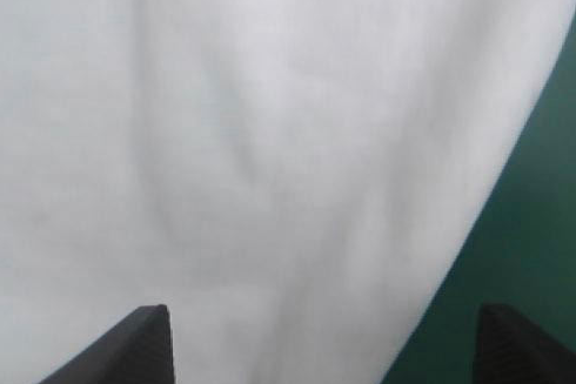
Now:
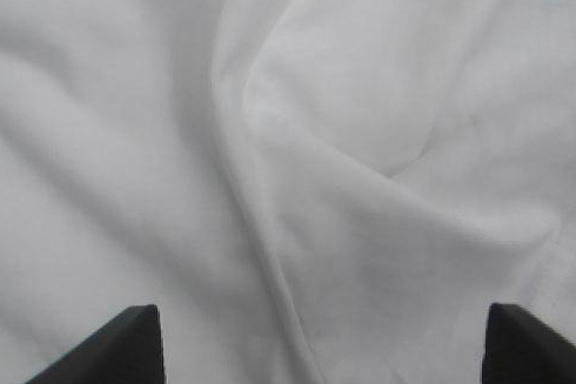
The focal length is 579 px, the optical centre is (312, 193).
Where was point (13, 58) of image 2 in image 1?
out of view
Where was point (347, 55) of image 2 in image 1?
out of view
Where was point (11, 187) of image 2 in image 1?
out of view
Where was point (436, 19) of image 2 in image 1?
out of view
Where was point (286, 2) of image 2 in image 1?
out of view
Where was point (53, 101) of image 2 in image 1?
out of view
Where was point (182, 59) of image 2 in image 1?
out of view
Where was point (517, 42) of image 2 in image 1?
out of view
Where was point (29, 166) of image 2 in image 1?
out of view
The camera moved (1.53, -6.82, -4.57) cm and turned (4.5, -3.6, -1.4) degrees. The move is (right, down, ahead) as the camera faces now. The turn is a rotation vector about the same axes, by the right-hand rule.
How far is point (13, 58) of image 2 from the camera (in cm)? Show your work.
Same point in image 1: out of view, so can't triangulate
Estimated depth ≈ 20.4 cm
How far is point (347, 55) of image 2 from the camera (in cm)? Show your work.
Same point in image 1: out of view, so can't triangulate
Estimated depth ≈ 18.3 cm
